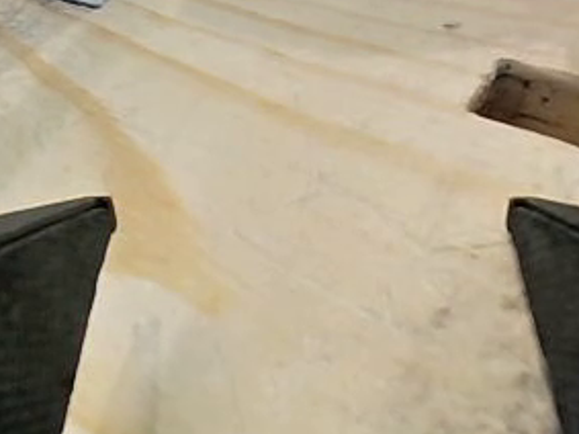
**How much distance separates the camera from the spot at pixel (309,322)?**
~0.108 m

**distance from camera to the spot at pixel (93,138)?**
~0.151 m

**i need the depth for the spot at pixel (498,164)**
~0.111 m

**Estimate the camera's range to the spot at pixel (279,58).**
~0.144 m

**What's the depth of the spot at pixel (80,314) in this frame?**
~0.089 m

**From this vantage point, how far off is the spot at pixel (52,293)?**
~0.083 m

**Can you tell how far the spot at pixel (391,211) is from the camera?**
~0.113 m

